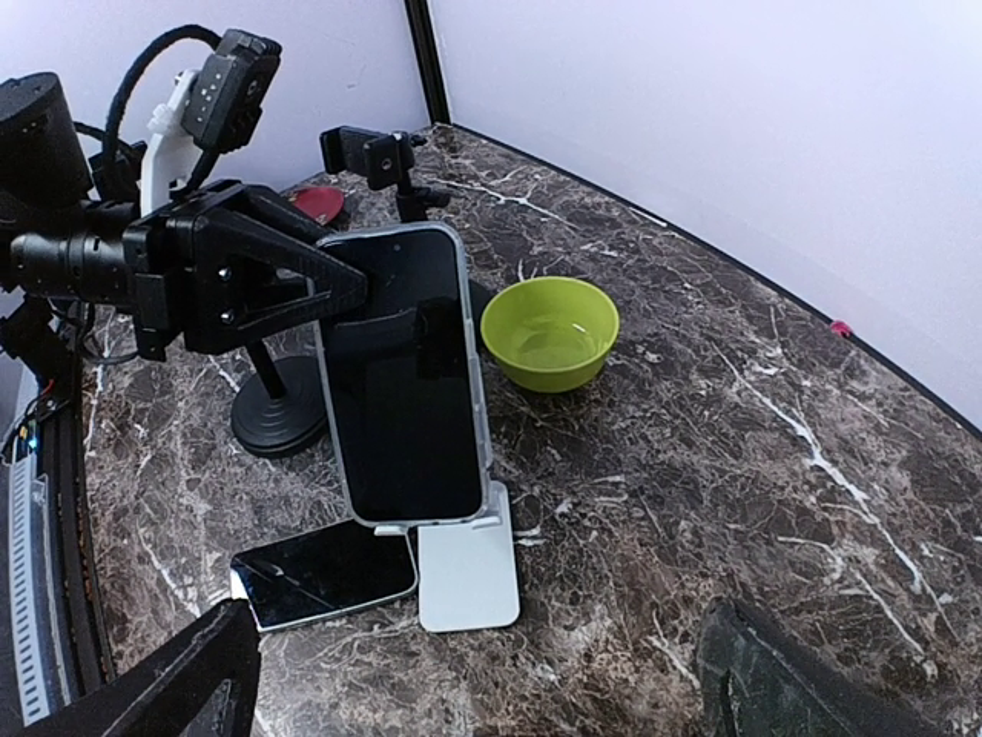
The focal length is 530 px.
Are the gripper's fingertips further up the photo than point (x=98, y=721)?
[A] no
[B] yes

[B] yes

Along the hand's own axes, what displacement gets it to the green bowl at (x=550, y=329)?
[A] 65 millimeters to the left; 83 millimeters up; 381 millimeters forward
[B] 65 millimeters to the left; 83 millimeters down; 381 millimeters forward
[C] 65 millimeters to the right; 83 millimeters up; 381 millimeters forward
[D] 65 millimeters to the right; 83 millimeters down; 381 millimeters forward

[D] 65 millimeters to the right; 83 millimeters down; 381 millimeters forward

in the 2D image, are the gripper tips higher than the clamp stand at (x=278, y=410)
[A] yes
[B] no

[B] no

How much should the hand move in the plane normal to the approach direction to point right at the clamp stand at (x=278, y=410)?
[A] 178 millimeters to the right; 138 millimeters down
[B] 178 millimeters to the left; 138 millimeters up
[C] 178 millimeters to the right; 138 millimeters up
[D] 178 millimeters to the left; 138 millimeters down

[D] 178 millimeters to the left; 138 millimeters down

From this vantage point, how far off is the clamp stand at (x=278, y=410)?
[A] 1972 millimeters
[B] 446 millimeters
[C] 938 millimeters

[B] 446 millimeters

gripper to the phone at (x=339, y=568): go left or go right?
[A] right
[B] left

[B] left

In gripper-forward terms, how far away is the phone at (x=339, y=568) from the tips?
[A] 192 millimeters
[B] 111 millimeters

[A] 192 millimeters

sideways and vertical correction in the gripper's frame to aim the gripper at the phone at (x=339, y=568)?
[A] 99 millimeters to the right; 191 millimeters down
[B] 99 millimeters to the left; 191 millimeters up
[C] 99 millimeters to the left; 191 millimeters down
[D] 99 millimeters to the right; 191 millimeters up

[C] 99 millimeters to the left; 191 millimeters down

